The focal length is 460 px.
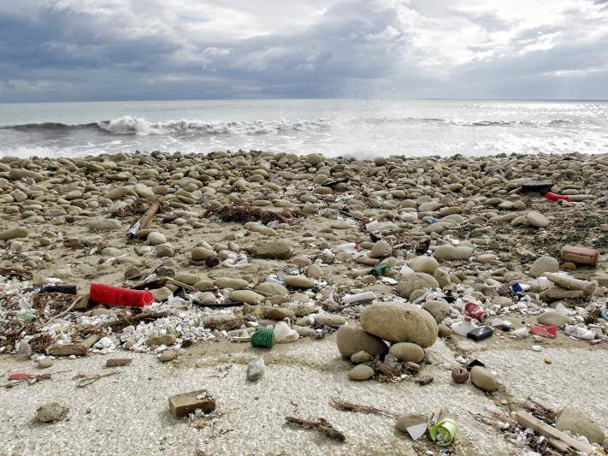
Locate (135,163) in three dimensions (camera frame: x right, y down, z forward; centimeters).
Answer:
(-414, -158, 1131)

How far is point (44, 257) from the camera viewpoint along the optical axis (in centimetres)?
508

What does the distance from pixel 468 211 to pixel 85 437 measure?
19.9 ft

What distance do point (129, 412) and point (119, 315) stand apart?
4.20 feet

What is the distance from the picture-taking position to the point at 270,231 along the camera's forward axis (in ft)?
20.0

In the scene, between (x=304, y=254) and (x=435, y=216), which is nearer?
(x=304, y=254)

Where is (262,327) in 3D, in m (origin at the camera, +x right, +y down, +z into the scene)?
(-0.29, 0.71, 3.32)

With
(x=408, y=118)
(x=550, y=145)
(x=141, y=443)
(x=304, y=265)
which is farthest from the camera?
(x=408, y=118)

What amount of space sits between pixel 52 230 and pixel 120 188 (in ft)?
6.78

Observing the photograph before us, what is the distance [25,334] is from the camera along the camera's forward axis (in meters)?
3.22

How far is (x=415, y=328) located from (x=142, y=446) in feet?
5.41

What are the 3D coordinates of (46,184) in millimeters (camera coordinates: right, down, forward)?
(-4923, -835, 8764)

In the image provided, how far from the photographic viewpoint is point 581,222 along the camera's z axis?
5742 millimetres

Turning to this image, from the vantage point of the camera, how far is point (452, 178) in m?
9.54

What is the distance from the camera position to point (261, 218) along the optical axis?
6563 mm

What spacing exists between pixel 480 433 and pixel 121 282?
3.40 m

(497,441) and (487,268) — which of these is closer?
(497,441)

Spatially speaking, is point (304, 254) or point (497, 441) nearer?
point (497, 441)

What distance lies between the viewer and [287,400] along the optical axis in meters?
2.46

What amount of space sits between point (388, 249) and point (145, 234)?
3.02 meters

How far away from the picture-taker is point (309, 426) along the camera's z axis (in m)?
2.25

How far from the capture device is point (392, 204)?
7.74 m

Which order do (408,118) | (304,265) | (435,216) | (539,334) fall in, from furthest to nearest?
(408,118) > (435,216) > (304,265) > (539,334)
